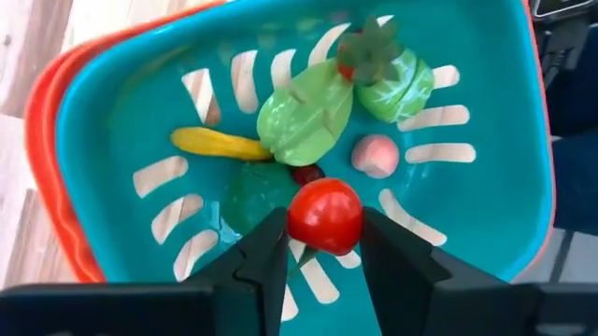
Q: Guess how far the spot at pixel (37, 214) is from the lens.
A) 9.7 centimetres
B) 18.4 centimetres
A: B
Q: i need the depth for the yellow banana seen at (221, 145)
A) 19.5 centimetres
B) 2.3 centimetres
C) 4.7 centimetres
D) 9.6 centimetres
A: A
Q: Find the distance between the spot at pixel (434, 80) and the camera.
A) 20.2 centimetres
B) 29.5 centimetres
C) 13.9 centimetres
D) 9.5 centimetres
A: A
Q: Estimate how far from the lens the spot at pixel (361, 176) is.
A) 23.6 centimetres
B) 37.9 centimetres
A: A
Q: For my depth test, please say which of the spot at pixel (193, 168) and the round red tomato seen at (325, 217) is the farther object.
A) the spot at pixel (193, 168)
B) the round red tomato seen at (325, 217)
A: A
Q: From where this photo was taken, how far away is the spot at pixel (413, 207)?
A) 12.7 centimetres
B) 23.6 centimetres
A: B
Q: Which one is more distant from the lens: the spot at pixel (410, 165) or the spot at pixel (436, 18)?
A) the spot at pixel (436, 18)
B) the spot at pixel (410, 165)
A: B
